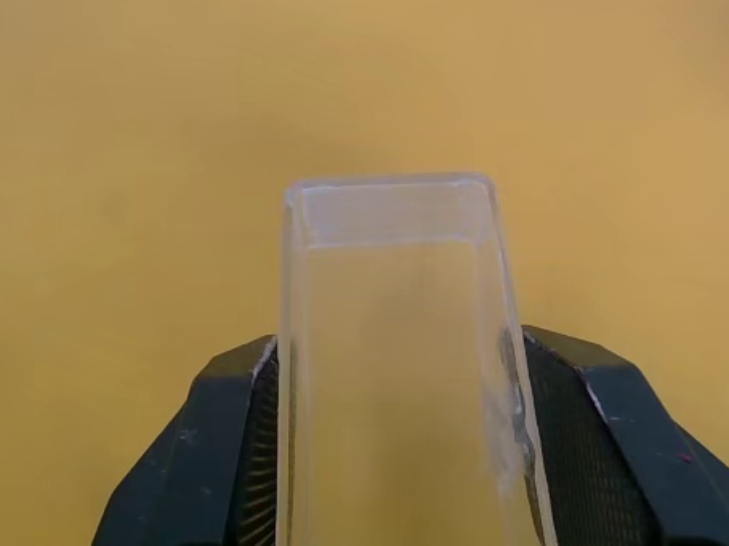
which nearer the point at (710, 477) or the point at (547, 426): point at (710, 477)
the point at (204, 402) distance from viewpoint (cm): 7.0
the point at (193, 481) depth (from camera) (cm): 6.2
